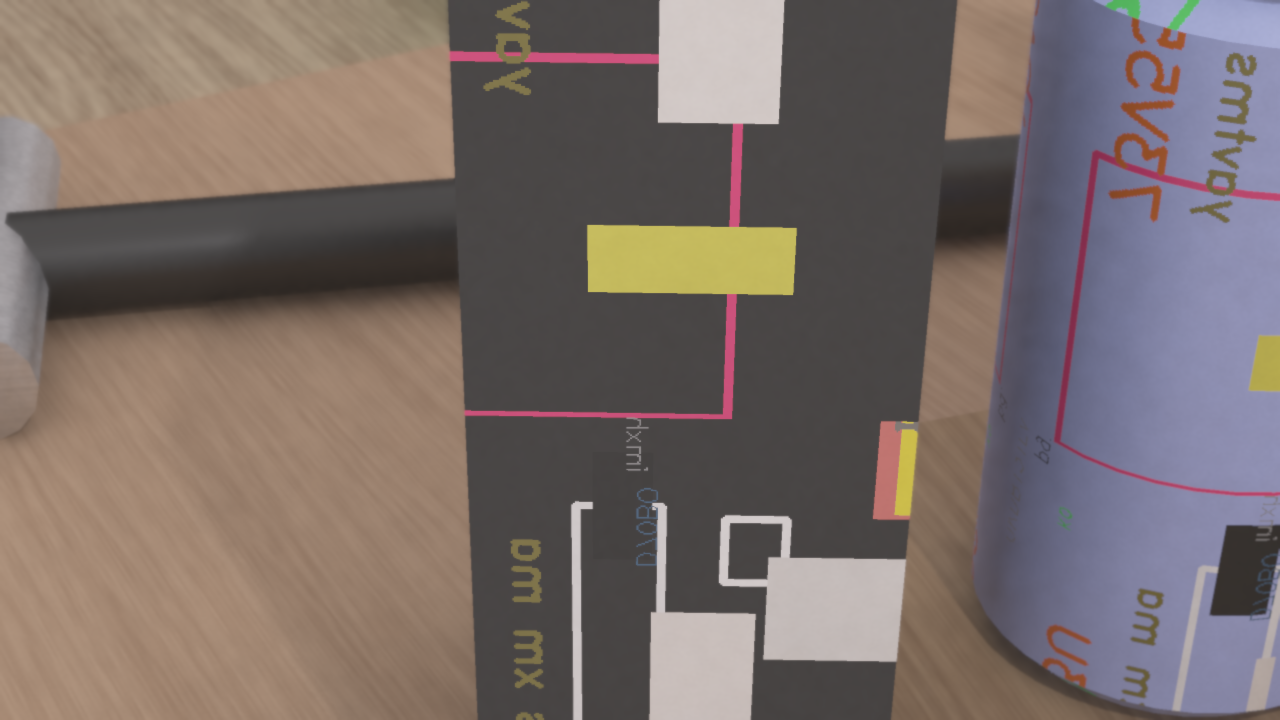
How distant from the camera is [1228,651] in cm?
35.3

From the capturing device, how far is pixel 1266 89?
30.0 centimetres

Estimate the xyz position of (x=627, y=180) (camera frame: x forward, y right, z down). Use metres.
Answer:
(0.253, -0.002, -0.022)

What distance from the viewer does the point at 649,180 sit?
0.253 meters

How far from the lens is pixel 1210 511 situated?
33.8 cm

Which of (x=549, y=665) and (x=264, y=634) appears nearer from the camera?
(x=549, y=665)

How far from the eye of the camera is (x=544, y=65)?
0.245 meters

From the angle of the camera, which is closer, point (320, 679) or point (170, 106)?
point (320, 679)

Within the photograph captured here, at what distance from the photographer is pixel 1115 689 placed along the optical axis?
36.2 cm

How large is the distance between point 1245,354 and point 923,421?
133 mm

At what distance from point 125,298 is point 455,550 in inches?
4.68

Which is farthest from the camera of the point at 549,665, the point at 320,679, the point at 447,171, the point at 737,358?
the point at 447,171

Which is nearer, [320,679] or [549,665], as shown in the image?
[549,665]

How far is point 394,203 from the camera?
48.5cm

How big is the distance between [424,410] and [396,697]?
0.314ft

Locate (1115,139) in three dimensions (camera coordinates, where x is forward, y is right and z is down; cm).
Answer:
(31.7, 7.3, -3.4)

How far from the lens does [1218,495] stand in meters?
0.337

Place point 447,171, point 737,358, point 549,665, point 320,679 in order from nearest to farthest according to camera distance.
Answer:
1. point 737,358
2. point 549,665
3. point 320,679
4. point 447,171

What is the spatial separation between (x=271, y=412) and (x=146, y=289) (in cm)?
5.0

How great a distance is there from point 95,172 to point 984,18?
27.8 centimetres

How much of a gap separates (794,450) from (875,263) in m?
0.030

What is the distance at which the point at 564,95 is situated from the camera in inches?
9.74

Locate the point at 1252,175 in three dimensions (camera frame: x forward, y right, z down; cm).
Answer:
(30.8, 9.1, -2.7)
